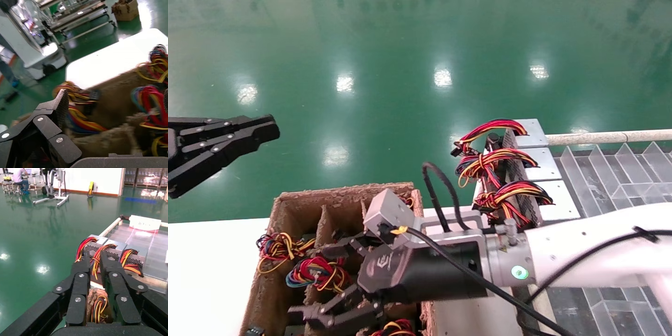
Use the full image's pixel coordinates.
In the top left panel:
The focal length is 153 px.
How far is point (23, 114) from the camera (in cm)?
212.0
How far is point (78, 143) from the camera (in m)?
0.23
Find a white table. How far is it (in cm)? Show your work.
Location: (113, 61)
Edge pixels: (66, 80), (167, 36)
Size in the image = sqrt((167 - 66)^2 + (80 - 36)^2) = 110 px
True size ≈ 59.0 cm
Depth = focal length * true size / size in the image = 153 * 59.0 / 110 = 82.1 cm
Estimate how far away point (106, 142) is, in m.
0.24
